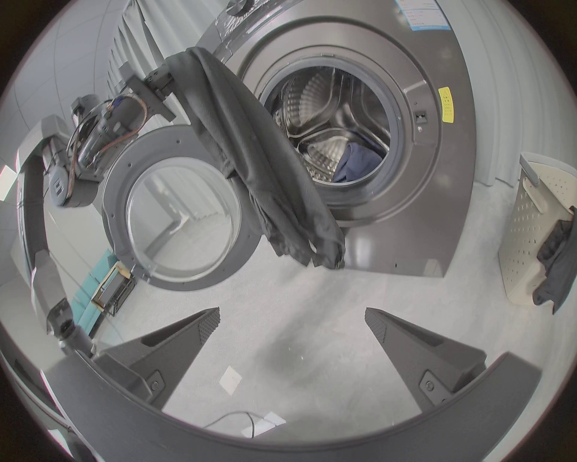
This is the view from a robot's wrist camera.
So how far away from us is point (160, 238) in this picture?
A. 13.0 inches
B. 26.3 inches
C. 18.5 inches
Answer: A
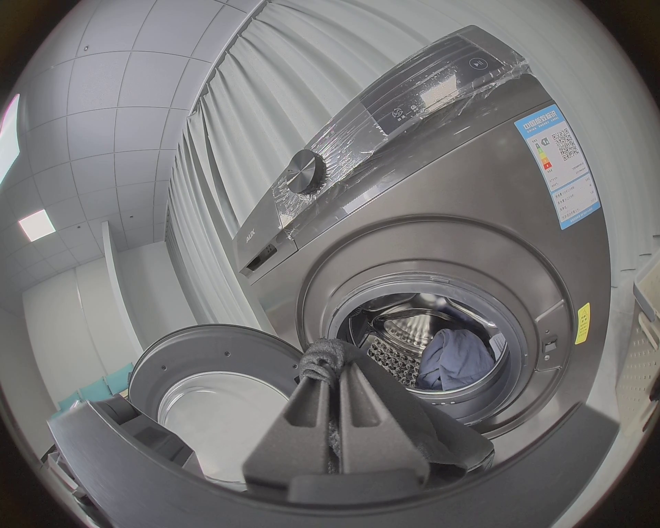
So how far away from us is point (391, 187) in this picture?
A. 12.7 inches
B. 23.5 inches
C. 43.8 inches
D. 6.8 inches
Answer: D
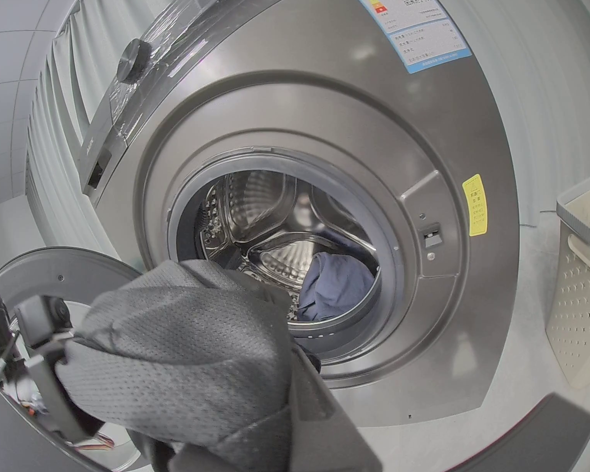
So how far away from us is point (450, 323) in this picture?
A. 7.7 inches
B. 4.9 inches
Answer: A
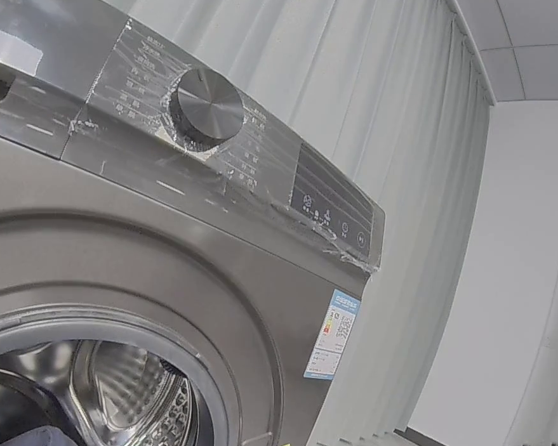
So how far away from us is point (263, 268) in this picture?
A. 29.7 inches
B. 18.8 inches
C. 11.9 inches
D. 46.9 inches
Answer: C
